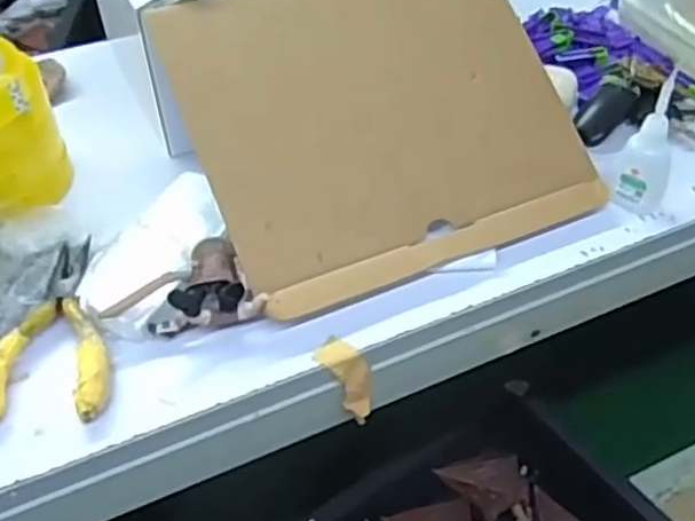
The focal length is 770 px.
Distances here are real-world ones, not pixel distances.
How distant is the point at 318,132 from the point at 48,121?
179 millimetres

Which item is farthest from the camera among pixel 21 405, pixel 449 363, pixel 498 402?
pixel 498 402

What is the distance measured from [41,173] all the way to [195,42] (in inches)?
5.68

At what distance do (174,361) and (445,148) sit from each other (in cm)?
21.3

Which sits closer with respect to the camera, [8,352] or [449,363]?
[8,352]

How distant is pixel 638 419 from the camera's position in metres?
0.786

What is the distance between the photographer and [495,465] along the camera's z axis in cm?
70.2

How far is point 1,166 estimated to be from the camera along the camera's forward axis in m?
0.480

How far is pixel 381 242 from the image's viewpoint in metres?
0.453

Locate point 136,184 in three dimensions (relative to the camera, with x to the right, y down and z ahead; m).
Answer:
(-0.141, -0.051, 0.520)

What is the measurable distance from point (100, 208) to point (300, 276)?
0.154 metres

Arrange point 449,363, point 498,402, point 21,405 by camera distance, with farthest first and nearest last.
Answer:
point 498,402 > point 449,363 > point 21,405

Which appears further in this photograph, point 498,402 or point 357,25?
point 498,402

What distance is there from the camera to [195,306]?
41.5cm

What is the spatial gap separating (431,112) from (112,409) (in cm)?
26.7

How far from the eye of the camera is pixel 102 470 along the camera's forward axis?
0.382m

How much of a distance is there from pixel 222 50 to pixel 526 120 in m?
0.200

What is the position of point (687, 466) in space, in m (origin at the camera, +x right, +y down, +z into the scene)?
(0.349, 0.211, 0.779)

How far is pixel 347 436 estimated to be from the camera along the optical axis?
711 mm

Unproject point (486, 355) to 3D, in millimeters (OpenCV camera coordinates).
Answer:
(87, 59, 477)

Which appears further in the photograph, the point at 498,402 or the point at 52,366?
the point at 498,402

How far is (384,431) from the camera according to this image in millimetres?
716

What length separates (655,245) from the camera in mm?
484
